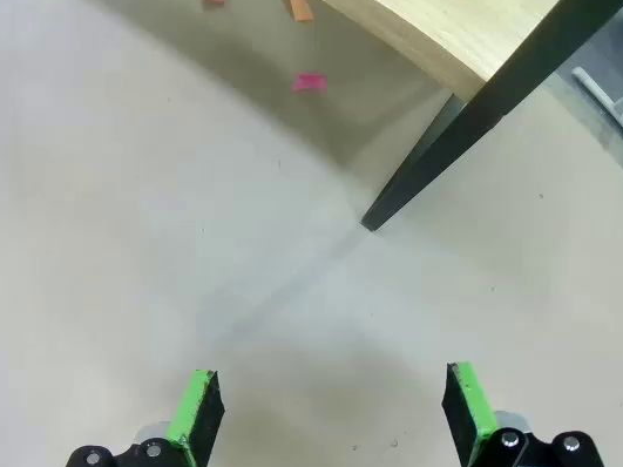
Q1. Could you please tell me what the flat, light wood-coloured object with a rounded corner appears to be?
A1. It appears to be the top of a table or similar piece of furniture.

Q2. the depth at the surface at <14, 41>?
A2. Estimated at 10.5 inches.

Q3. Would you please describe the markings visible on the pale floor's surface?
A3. The floor is mostly plain, with a few small dark specks scattered on it.

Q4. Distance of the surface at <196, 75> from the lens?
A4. Roughly 11.0 inches.

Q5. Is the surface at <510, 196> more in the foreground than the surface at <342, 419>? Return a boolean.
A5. False

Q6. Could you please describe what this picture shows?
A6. The picture looks down at a pale floor with the corner of a wooden-topped table and its dark support near the top, a few small pink and orange pieces on the floor, and two black and green gripper fingers at the bottom edge.

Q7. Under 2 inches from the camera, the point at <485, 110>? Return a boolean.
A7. False

